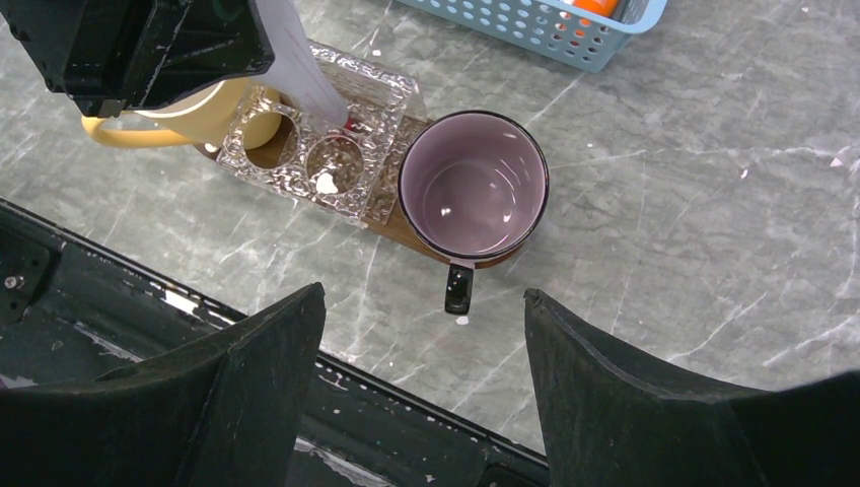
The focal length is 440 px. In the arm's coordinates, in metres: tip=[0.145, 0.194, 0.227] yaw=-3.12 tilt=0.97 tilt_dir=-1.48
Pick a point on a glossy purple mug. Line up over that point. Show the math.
Glossy purple mug: pixel (473, 188)
Spot straight below the gripper: (446, 292)
Gap right in the image ≈ 0.016 m
Gap up in the image ≈ 0.078 m
Image right, in the arm's axes = (cos(yaw), sin(yaw)) = (cos(-3.12), sin(-3.12)) = (-1.000, -0.022)
Image up, in the arm's axes = (-sin(yaw), cos(yaw)) = (0.022, -1.000)
Move = gap right * image right + gap up * image up = 0.016 * (-1.000, -0.022) + 0.078 * (0.022, -1.000) = (-0.014, -0.078) m
New position = tip + move = (0.145, 0.194) + (-0.014, -0.078) = (0.131, 0.116) m
Length of the move = sqrt((-0.014)^2 + (-0.078)^2) = 0.079 m
Lined up to begin with (within 0.02 m)? 0.079 >= 0.02, so no
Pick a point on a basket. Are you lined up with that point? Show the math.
Basket: pixel (545, 25)
Spot straight below the gripper: (446, 292)
Gap right in the image ≈ 0.069 m
Gap up in the image ≈ 0.197 m
Image right, in the arm's axes = (cos(yaw), sin(yaw)) = (cos(-3.12), sin(-3.12)) = (-1.000, -0.022)
Image up, in the arm's axes = (-sin(yaw), cos(yaw)) = (0.022, -1.000)
Move = gap right * image right + gap up * image up = 0.069 * (-1.000, -0.022) + 0.197 * (0.022, -1.000) = (-0.065, -0.199) m
New position = tip + move = (0.145, 0.194) + (-0.065, -0.199) = (0.080, -0.005) m
Length of the move = sqrt((-0.065)^2 + (-0.199)^2) = 0.209 m
Lined up (within 0.02 m)? 0.209 >= 0.02, so no
